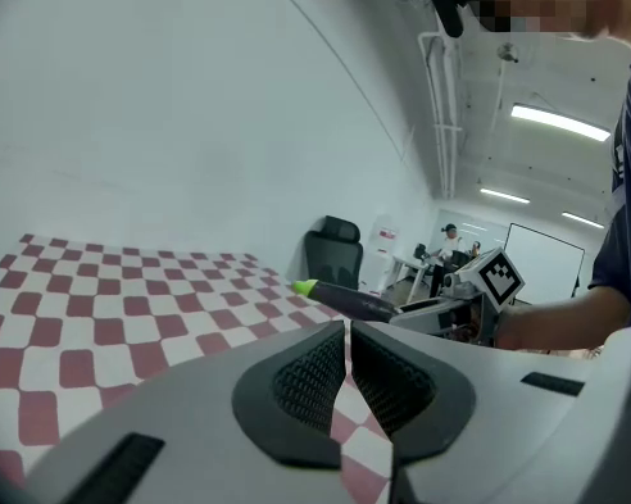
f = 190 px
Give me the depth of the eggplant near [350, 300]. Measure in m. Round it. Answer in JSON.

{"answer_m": 0.25}

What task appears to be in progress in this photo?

A person appears to be using a second hand-held gripper to hold a dark purple, green-tipped object over a checkered surface.

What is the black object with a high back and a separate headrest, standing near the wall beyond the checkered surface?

An office chair.

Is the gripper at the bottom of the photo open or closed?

The gripper is closed or very nearly closed, with only a narrow gap between its fingers.

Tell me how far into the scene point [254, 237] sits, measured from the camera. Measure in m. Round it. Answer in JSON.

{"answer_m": 1.04}

